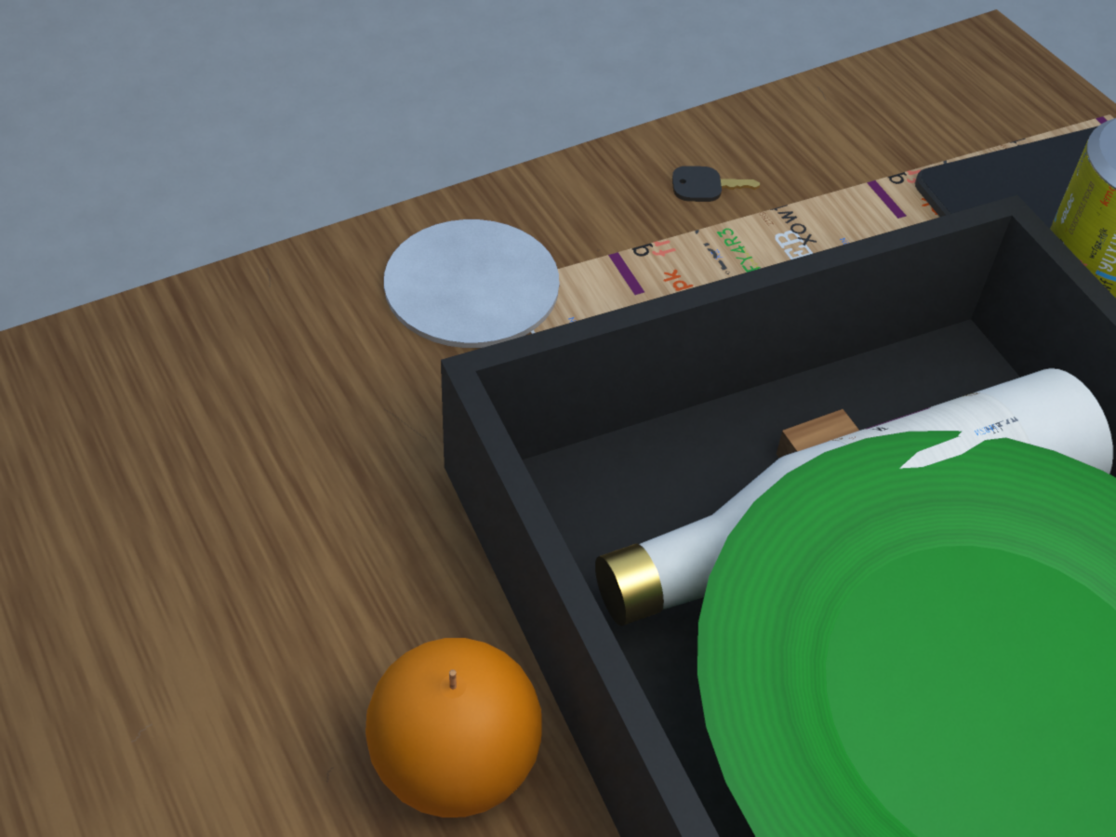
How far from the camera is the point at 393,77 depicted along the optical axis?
6.857 ft

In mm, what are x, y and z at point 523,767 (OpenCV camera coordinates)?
(-13, 129, 507)

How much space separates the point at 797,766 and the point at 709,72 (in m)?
1.782

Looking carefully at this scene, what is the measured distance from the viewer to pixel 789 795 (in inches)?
18.84

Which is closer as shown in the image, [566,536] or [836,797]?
[836,797]

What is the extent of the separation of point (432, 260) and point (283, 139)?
4.410 ft

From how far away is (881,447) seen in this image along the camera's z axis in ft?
1.890

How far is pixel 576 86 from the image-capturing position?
209.6cm

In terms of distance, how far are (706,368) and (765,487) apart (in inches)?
3.69

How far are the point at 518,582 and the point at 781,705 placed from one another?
0.407ft

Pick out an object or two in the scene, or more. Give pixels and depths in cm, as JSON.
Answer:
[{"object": "coaster", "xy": [471, 283], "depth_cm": 71.4}]

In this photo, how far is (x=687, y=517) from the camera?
0.625 meters

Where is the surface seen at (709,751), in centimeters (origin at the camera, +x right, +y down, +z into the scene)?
(6.1, 13.4, 55.1)

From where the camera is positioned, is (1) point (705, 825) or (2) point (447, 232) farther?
(2) point (447, 232)

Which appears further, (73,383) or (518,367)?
(73,383)

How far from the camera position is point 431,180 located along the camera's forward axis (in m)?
1.941

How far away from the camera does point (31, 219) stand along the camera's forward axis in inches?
73.04

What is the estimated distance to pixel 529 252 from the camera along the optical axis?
731 mm
